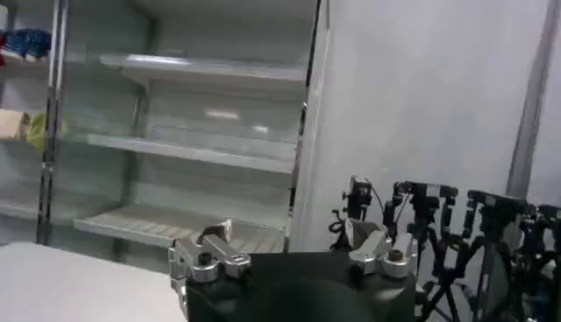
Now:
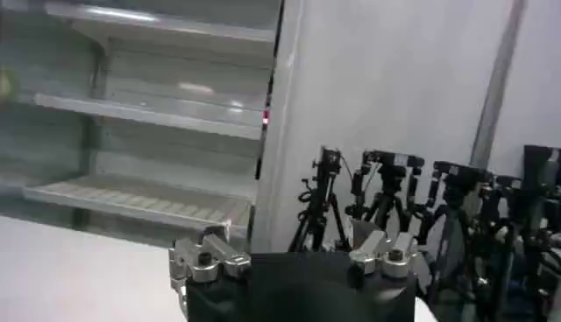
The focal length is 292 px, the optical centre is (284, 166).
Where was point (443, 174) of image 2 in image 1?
[479, 204]
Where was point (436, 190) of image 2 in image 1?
[472, 220]
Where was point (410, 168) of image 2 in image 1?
[443, 198]
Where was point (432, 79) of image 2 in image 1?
[461, 106]
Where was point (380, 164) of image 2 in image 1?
[412, 195]
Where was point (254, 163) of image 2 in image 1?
[288, 194]
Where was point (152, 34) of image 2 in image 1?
[191, 76]
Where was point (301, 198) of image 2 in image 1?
[331, 228]
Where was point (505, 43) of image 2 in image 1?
[537, 68]
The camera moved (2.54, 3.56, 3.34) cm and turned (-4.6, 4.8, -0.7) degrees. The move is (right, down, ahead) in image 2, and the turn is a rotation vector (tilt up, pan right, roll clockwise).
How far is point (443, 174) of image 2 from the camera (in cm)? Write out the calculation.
In image 1: (479, 204)
Lens distortion: small
Corrected for the turn = (479, 204) rotated by (4.6, -4.8, 0.7) degrees = (444, 181)
Disparity in y = 181 - 174 = 7 px, too small to triangulate
Depth by eye ~ 127.9 cm
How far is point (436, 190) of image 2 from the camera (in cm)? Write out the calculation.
In image 1: (472, 220)
Lens distortion: small
Corrected for the turn = (472, 220) rotated by (4.6, -4.8, 0.7) degrees = (437, 196)
Disparity in y = 196 - 190 = 6 px, too small to triangulate
Depth by eye ~ 131.2 cm
